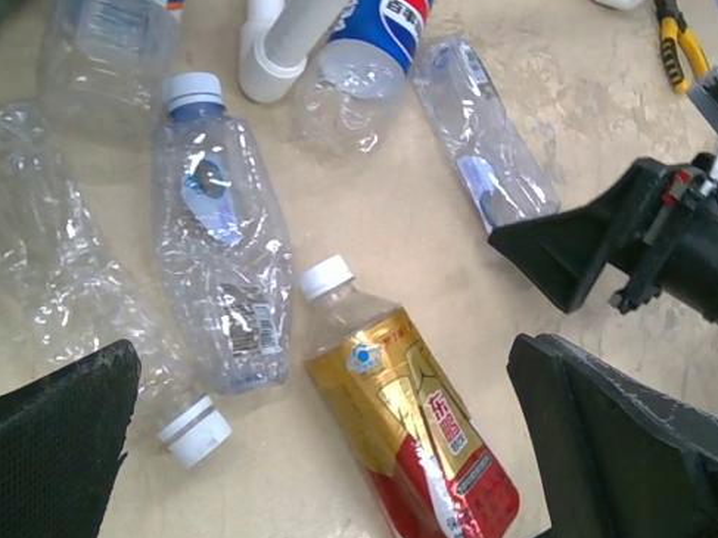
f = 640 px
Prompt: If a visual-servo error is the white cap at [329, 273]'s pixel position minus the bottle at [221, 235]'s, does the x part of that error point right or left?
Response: Right.

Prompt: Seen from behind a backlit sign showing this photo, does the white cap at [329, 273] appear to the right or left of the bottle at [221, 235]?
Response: Left.

